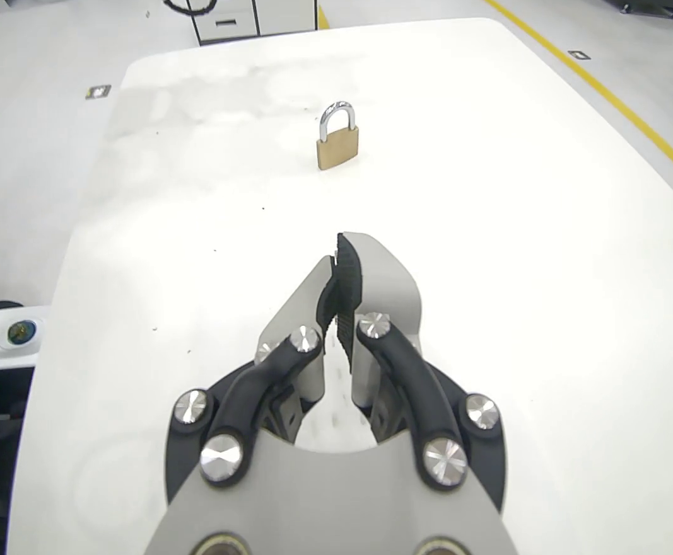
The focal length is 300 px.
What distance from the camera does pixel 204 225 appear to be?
263 millimetres

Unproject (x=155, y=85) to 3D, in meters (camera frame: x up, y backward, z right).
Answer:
(0.274, -0.384, -0.257)

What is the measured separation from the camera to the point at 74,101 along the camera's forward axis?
1.483 m

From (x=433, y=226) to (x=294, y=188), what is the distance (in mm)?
133

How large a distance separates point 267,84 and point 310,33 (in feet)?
0.545

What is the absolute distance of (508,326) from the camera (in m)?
0.219

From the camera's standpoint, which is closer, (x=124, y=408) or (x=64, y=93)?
(x=124, y=408)

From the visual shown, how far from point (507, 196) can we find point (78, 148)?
1.835 meters

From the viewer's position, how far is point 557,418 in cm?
19.1

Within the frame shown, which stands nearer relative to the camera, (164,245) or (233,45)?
(164,245)

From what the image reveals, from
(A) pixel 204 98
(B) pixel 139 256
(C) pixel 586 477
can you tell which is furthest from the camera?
(A) pixel 204 98

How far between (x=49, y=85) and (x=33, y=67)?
410mm

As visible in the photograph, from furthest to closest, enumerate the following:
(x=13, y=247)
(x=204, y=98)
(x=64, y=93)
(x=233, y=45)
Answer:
(x=64, y=93), (x=13, y=247), (x=233, y=45), (x=204, y=98)

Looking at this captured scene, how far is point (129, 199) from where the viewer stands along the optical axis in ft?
0.918

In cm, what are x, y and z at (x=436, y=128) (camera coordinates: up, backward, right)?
(16.9, -32.8, 11.4)

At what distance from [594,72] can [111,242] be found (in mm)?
2664

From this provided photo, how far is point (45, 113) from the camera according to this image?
4.707 feet

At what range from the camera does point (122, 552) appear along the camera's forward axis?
15.5 centimetres

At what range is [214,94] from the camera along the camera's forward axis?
1.210ft

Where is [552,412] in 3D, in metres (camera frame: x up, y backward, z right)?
(-0.084, -0.193, 0.136)

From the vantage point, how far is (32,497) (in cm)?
16.4

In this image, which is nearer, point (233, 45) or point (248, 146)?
point (248, 146)

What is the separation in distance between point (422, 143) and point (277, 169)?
158mm
